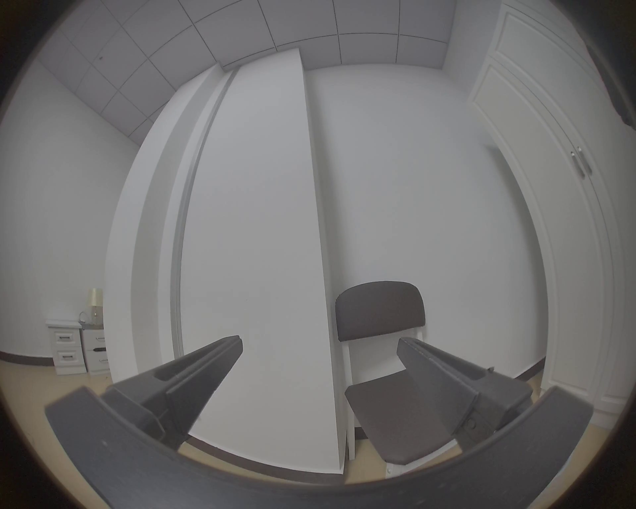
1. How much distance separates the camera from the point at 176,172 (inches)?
31.6
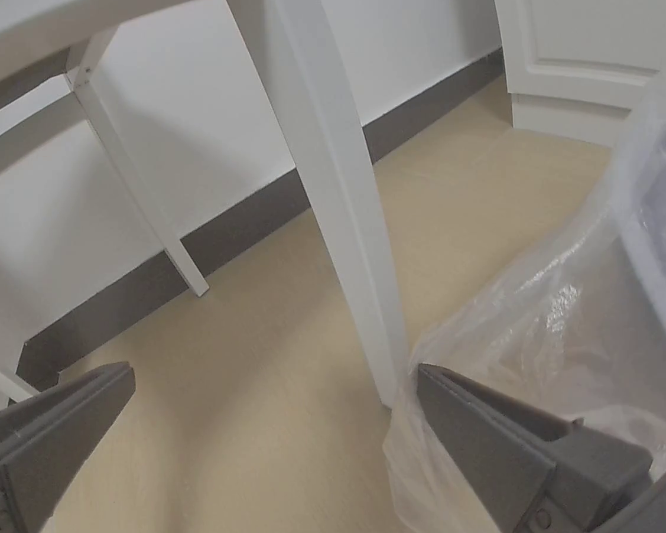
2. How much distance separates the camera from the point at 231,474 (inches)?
11.0
